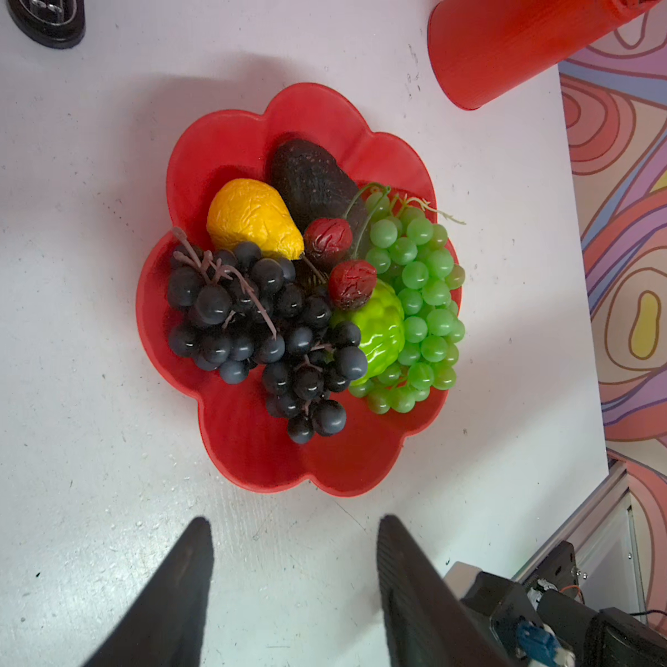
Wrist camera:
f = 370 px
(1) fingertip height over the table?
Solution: 168 millimetres.
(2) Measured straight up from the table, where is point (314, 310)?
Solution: 69 millimetres.
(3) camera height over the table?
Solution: 250 millimetres.
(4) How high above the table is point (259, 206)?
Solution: 54 millimetres.
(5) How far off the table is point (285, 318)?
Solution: 62 millimetres.
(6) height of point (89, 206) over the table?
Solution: 0 millimetres.
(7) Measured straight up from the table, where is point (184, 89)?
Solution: 0 millimetres.
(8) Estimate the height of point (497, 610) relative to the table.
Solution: 125 millimetres.
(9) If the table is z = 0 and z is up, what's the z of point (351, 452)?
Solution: 33 millimetres.
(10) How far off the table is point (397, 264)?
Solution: 56 millimetres.
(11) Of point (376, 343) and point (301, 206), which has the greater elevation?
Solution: Point (376, 343).
